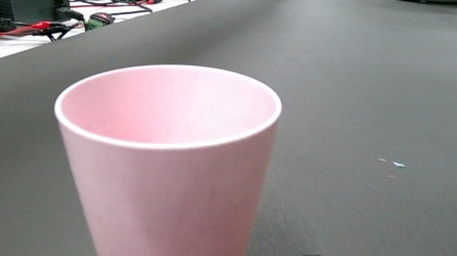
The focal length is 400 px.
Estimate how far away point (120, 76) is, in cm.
16.0
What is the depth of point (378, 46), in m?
0.586
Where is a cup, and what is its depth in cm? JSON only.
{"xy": [167, 185], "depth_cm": 11.1}
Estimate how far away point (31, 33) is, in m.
0.570
